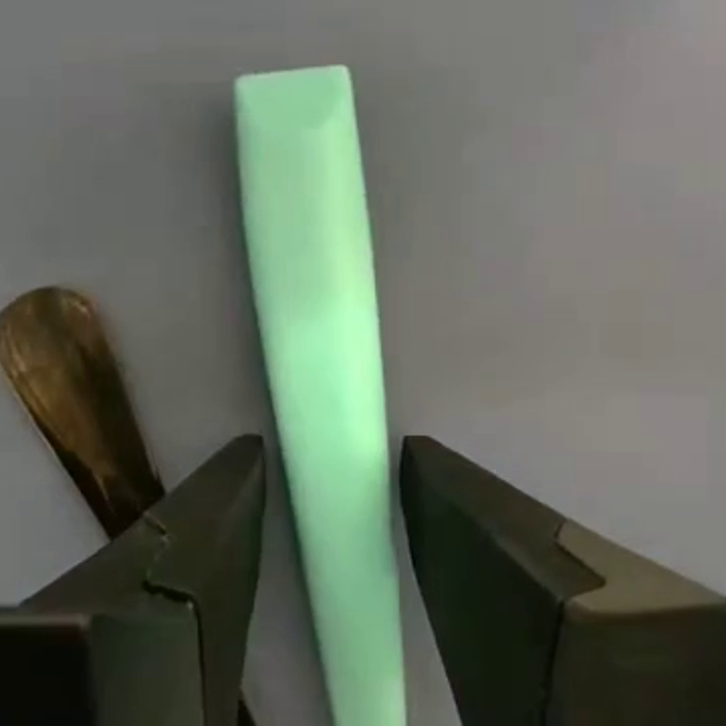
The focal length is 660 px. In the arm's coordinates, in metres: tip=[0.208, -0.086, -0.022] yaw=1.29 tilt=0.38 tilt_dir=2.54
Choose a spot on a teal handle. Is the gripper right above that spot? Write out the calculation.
Teal handle: at (315, 384)
Going straight down, the gripper lands at: (350, 472)
Offset right in the picture ≈ -0.010 m
Offset up in the picture ≈ 0.016 m
Picture right, in the arm's axes = (cos(yaw), sin(yaw)) = (cos(1.29), sin(1.29)) = (0.277, 0.961)
Picture up, in the arm's axes = (-sin(yaw), cos(yaw)) = (-0.961, 0.277)
Move = offset right × picture right + offset up × picture up = -0.010 × (0.277, 0.961) + 0.016 × (-0.961, 0.277) = (-0.018, -0.005) m
Goal = tip + move = (0.208, -0.086) + (-0.018, -0.005) = (0.190, -0.091) m
Distance to move = √((-0.018)² + (-0.005)²) = 0.019 m
Lined up (within 0.02 m)? 0.019 < 0.02, so yes
